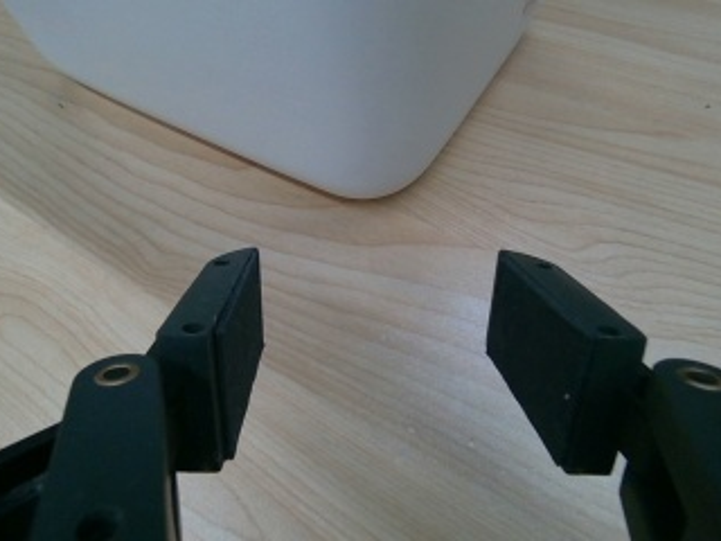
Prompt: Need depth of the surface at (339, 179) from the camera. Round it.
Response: 0.20 m

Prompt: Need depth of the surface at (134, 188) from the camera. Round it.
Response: 0.24 m

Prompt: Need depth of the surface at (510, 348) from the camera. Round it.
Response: 0.10 m

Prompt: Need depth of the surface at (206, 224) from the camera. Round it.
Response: 0.22 m

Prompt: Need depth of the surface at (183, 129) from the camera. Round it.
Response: 0.24 m

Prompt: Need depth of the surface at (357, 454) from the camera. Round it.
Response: 0.17 m

